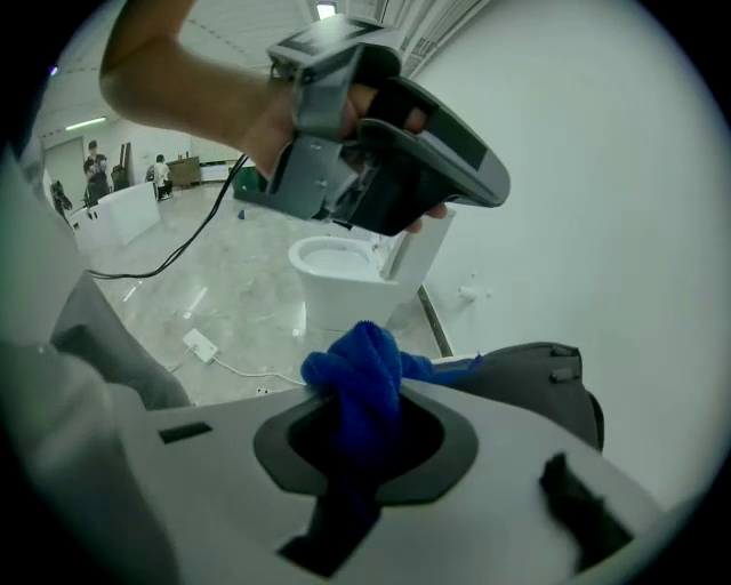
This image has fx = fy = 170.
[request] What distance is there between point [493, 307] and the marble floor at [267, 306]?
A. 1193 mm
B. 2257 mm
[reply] A.
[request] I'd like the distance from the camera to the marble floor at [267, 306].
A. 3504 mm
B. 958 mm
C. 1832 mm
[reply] B.
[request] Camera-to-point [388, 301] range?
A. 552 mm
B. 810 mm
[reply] B.
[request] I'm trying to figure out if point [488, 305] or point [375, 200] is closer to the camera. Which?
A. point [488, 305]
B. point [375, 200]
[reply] B.
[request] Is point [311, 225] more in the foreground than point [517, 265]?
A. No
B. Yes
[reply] A.
